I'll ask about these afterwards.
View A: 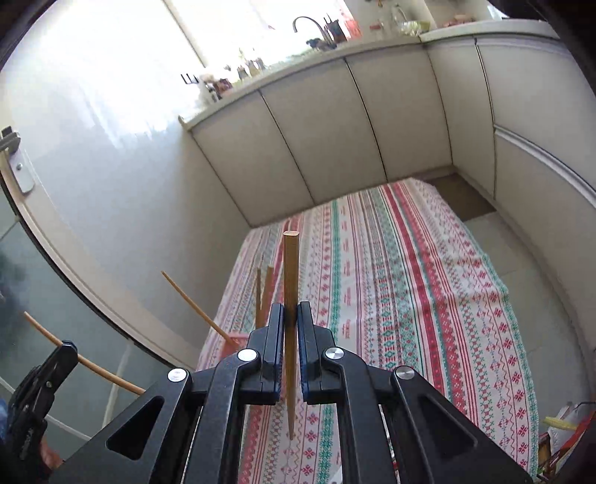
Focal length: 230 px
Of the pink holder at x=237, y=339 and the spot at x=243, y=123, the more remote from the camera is the spot at x=243, y=123.
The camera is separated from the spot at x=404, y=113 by 82.1 cm.
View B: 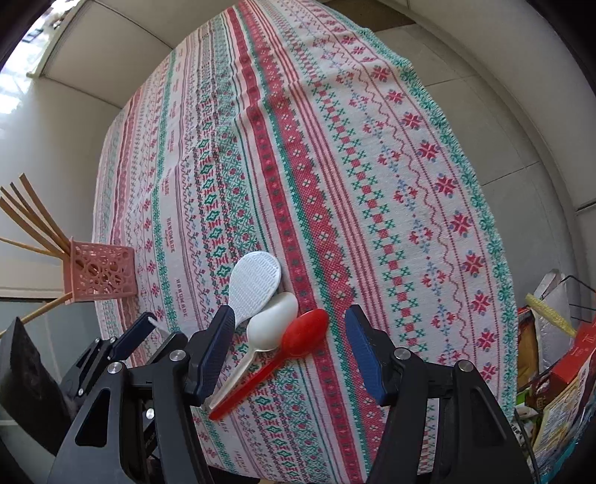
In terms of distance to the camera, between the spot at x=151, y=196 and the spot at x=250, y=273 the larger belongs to the spot at x=151, y=196.
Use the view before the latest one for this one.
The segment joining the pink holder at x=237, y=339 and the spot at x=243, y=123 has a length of 96.2 cm.
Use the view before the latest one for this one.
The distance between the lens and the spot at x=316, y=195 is 116.5 cm.
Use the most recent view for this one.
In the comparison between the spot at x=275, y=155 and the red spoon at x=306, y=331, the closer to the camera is the red spoon at x=306, y=331.
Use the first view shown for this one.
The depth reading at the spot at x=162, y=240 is 69.7 cm.
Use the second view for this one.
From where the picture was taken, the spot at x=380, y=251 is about 14.9 cm away.
